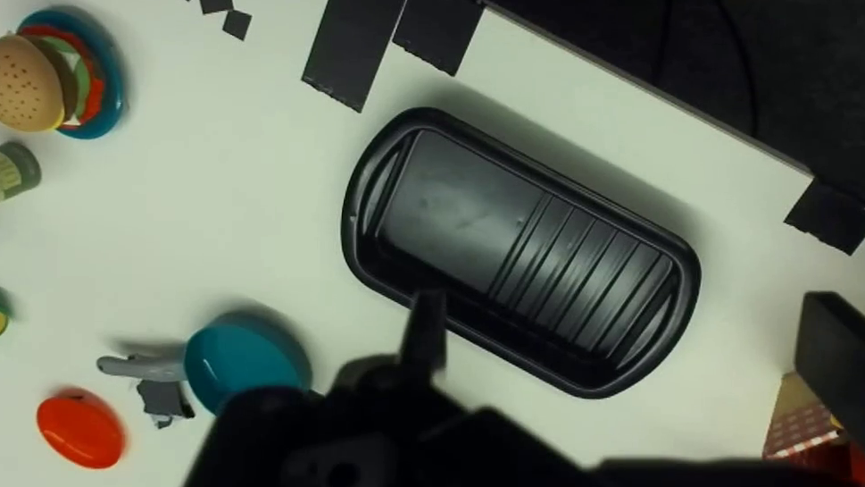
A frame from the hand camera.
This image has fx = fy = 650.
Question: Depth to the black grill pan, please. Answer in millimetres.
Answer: approx. 486 mm

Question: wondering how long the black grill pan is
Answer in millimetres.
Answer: approx. 257 mm

